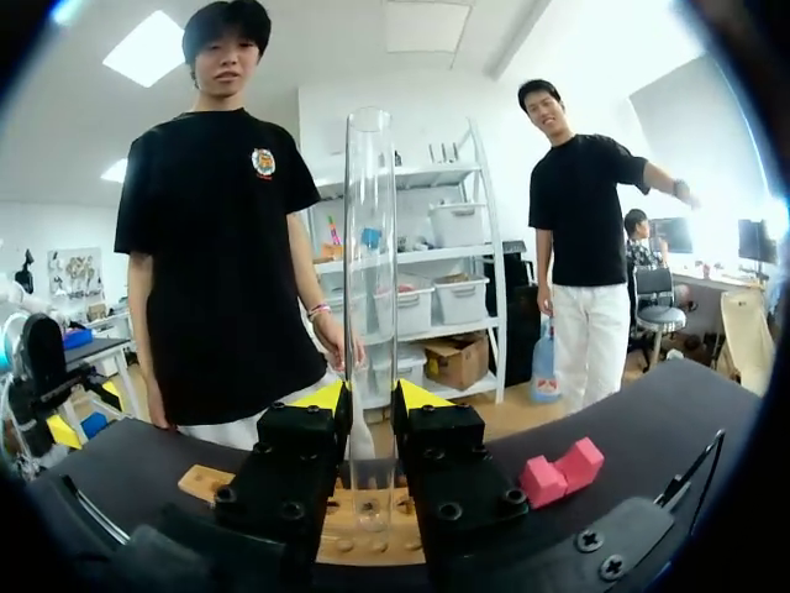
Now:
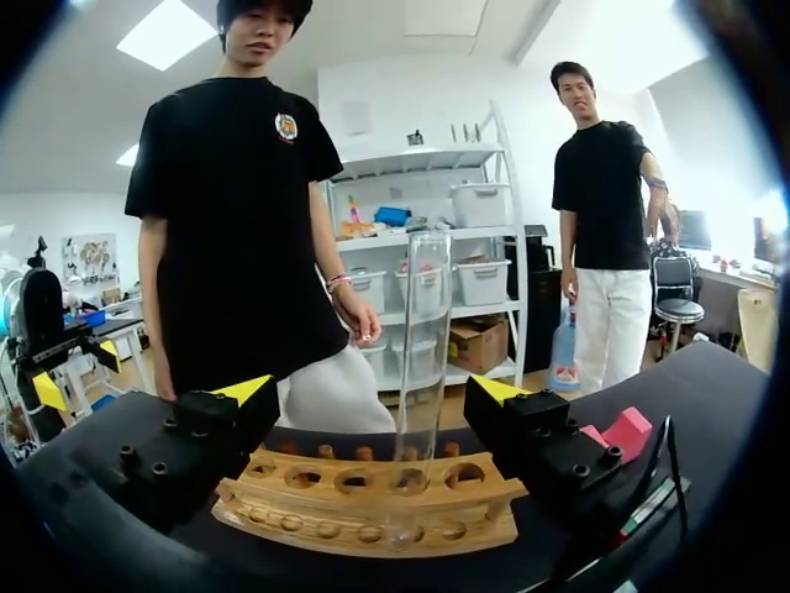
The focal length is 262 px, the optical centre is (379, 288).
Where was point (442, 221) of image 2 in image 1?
[420, 241]
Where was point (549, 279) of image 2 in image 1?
[529, 295]
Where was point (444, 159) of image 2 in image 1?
[423, 179]
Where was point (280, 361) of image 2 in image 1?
[264, 391]
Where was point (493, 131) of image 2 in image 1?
[470, 150]
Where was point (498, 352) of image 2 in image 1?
[478, 368]
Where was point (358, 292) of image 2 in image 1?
[339, 313]
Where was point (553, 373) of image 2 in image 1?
[534, 386]
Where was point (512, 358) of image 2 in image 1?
[493, 373]
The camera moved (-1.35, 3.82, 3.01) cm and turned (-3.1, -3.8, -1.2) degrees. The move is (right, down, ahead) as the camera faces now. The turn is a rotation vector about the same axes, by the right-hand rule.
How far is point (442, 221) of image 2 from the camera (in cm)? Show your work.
Match in image 1: (420, 241)
Lens distortion: small
With the camera's turn undone = (420, 241) rotated by (3.1, 3.8, 1.2) degrees = (440, 227)
Disparity in y = 227 - 221 = 6 px, too small to triangulate
Depth by eye ≈ 138.9 cm
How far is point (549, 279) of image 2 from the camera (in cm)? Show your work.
Match in image 1: (529, 295)
Lens distortion: too large to triangulate
Depth by eye ≈ 140.9 cm
